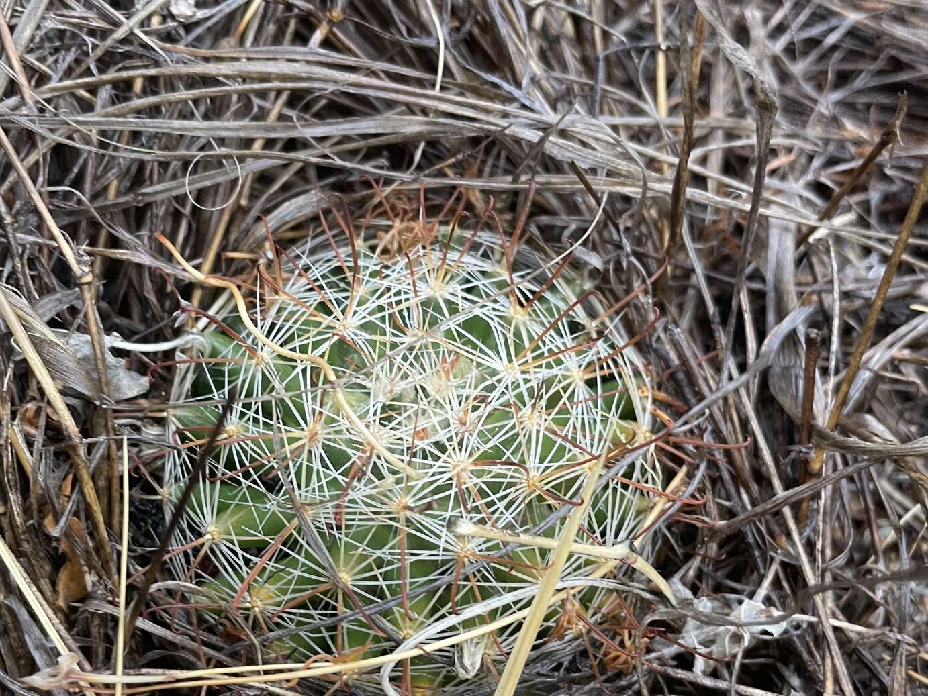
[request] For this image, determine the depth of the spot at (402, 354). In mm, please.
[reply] 195 millimetres.
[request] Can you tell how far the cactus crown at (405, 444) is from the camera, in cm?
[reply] 19.0 centimetres.
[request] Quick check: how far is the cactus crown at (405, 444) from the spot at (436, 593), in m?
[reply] 0.022 metres.
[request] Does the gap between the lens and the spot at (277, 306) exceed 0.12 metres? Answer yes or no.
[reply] Yes.
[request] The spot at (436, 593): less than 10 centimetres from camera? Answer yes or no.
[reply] No.
